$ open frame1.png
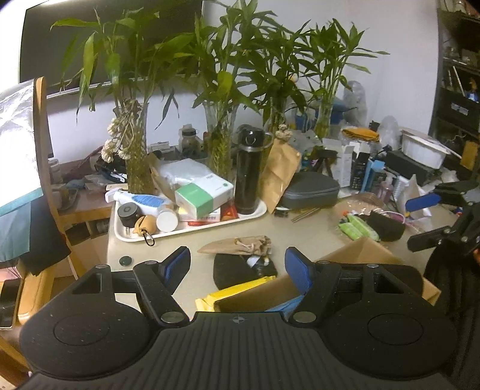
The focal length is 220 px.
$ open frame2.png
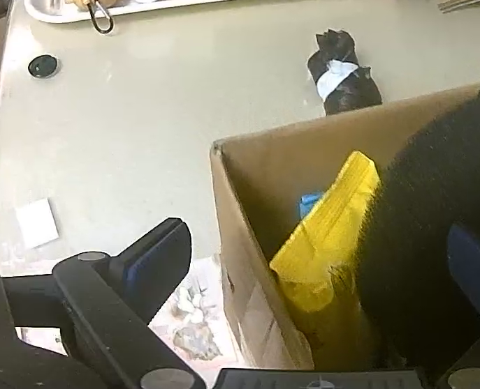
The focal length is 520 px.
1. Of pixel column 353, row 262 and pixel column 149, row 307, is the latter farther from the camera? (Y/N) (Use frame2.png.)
N.
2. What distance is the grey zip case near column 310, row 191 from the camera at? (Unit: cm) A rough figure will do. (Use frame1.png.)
Approximately 63cm.
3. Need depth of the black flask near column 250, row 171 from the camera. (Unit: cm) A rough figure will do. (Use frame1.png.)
Approximately 59cm.
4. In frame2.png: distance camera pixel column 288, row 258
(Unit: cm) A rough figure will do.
Approximately 20cm.
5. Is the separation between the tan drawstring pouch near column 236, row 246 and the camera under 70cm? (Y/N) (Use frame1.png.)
Y.
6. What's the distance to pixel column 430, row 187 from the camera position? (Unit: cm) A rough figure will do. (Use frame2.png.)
Approximately 16cm.
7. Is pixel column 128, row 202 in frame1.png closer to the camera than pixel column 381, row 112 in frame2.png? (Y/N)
N.
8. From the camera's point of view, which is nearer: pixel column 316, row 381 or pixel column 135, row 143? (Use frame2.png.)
Pixel column 316, row 381.
